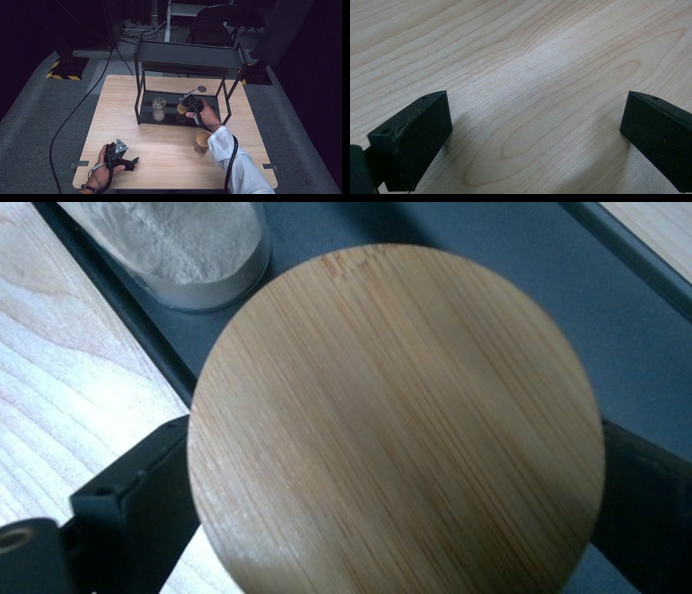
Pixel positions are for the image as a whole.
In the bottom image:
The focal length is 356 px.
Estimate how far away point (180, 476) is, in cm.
7.3
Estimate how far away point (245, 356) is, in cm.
5.3
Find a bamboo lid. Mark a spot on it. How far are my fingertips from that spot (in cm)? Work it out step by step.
Where the fingertips would meet: at (373, 418), depth ≈ 11.2 cm
Bamboo lid: at (396, 423), depth ≈ 5.8 cm
Forward = object depth - fingertip depth = 5.8 - 11.2 = -5.4 cm
Right of the fingertips ≈ -0.1 cm
Down from the fingertips ≈ -0.2 cm
Distance = sqrt(forward^2 + right^2 + down^2) = sqrt((-5.4)^2 + (-0.1)^2 + (-0.2)^2) = 5.4 cm
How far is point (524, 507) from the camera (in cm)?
5.0
